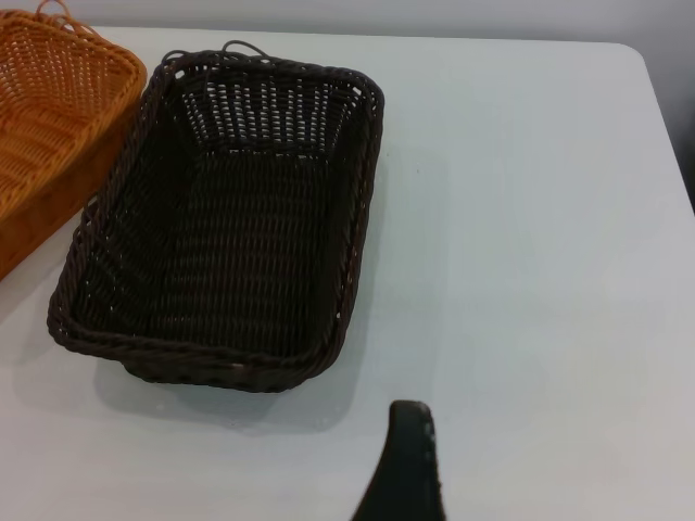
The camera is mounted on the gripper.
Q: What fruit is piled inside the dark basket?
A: None, the dark basket is empty
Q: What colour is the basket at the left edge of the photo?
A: The basket at the left edge is orange-brown.
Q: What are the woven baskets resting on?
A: A white tabletop
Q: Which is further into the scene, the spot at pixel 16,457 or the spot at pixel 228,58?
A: the spot at pixel 228,58
